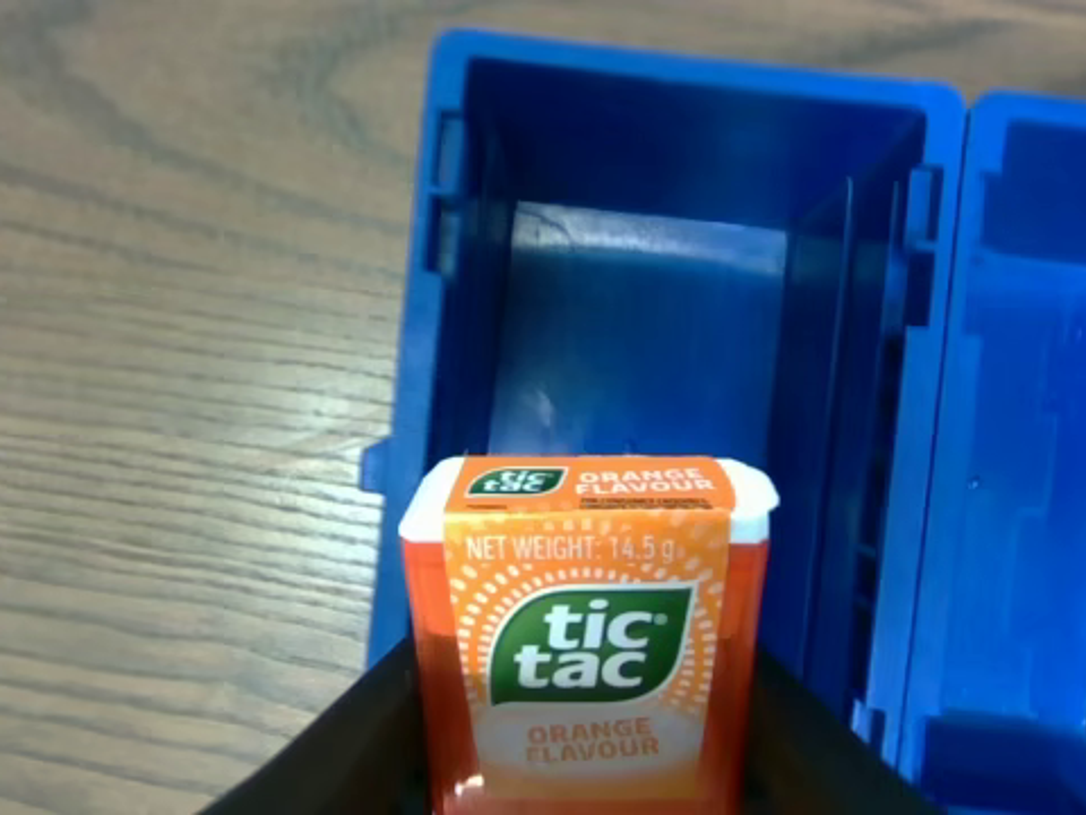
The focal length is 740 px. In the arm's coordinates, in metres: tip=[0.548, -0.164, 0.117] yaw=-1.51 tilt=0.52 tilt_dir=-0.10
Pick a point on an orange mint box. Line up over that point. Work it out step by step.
Orange mint box: at (593, 594)
Spot straight below the gripper: (572, 681)
Error right in the picture ≈ 0.001 m
Error up in the picture ≈ 0.017 m
Picture right, in the arm's axes = (cos(yaw), sin(yaw)) = (cos(-1.51), sin(-1.51)) = (0.061, -0.998)
Picture up, in the arm's axes = (-sin(yaw), cos(yaw)) = (0.998, 0.061)
Move = error right × picture right + error up × picture up = 0.001 × (0.061, -0.998) + 0.017 × (0.998, 0.061) = (0.017, 0.000) m
Target = tip + move = (0.548, -0.164) + (0.017, 0.000) = (0.565, -0.164) m
Distance to move = √(0.017² + 0.000²) = 0.017 m
Lined up before the move (within 0.02 m)? 0.017 < 0.02, so yes
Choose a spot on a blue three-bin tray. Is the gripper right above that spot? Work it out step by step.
Blue three-bin tray: at (455, 270)
Spot straight below the gripper: (572, 681)
Error right in the picture ≈ -0.022 m
Error up in the picture ≈ 0.064 m
Picture right, in the arm's axes = (cos(yaw), sin(yaw)) = (cos(-1.51), sin(-1.51)) = (0.061, -0.998)
Picture up, in the arm's axes = (-sin(yaw), cos(yaw)) = (0.998, 0.061)
Move = error right × picture right + error up × picture up = -0.022 × (0.061, -0.998) + 0.064 × (0.998, 0.061) = (0.063, 0.026) m
Target = tip + move = (0.548, -0.164) + (0.063, 0.026) = (0.611, -0.138) m
Distance to move = √(0.063² + 0.026²) = 0.068 m
Lined up (within 0.02 m)? 0.068 ≥ 0.02, so no
